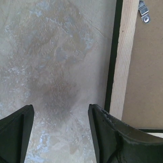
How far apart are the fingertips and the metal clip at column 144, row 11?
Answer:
13.2cm
